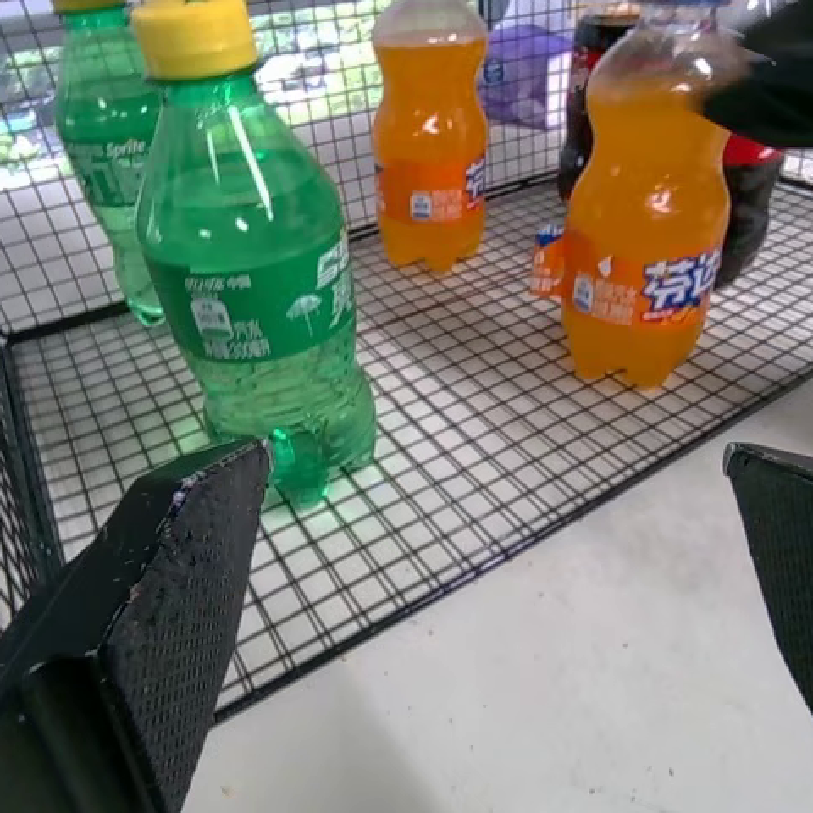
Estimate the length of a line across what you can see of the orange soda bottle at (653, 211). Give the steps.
Physical span ≈ 6.3 cm
Endpoints: (569, 196), (727, 224)
Span in the image = √((727 - 569)² + (224 - 196)²) = 160 px
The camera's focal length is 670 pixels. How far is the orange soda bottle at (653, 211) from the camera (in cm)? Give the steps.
Distance from the camera = focal length × physical span / span in the image = 670 × 6.3 / 160 = 26.4 cm
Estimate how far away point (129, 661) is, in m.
0.060
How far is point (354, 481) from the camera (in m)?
0.273
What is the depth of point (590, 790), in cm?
17.0
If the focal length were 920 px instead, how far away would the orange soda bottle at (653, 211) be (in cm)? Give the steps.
Distance from the camera = focal length × physical span / span in the image = 920 × 6.3 / 160 = 36.2 cm
